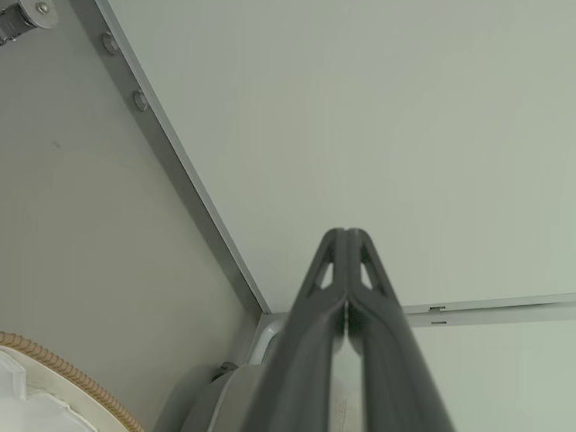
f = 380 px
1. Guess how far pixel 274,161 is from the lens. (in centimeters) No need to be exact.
66 cm
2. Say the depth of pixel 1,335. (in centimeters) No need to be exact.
32 cm
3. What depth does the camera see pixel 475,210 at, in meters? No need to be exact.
0.63 m
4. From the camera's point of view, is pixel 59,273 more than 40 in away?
no
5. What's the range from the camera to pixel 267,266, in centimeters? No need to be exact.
82 cm
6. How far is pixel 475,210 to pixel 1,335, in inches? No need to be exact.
26 in
